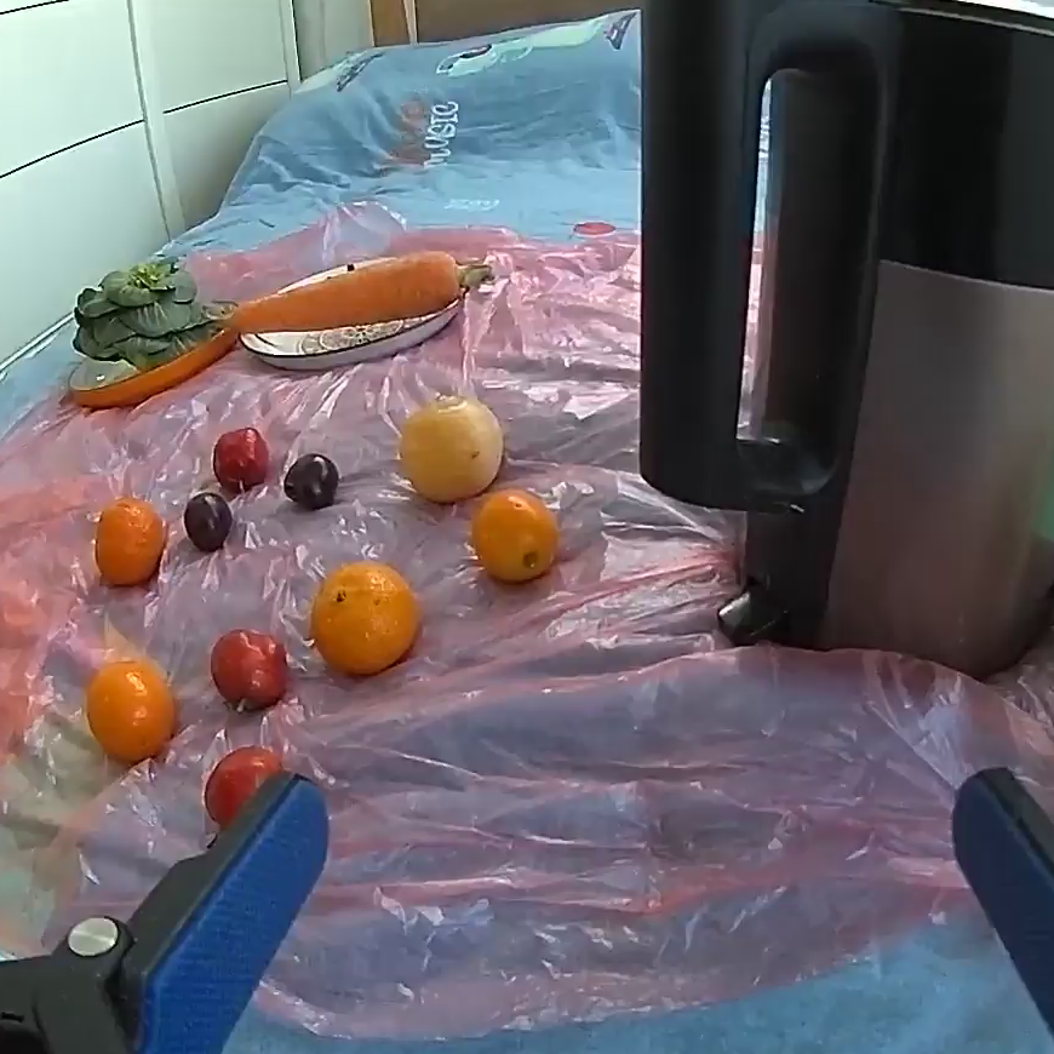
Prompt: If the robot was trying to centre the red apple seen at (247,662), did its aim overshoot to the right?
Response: yes

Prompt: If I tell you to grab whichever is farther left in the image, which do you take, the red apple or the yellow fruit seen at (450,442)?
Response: the red apple

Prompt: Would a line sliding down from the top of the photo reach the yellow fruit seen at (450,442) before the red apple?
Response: yes

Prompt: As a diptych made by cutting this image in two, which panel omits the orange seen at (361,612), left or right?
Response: right

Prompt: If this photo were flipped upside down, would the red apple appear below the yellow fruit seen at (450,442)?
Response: no

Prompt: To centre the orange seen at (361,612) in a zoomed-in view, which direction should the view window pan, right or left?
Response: left

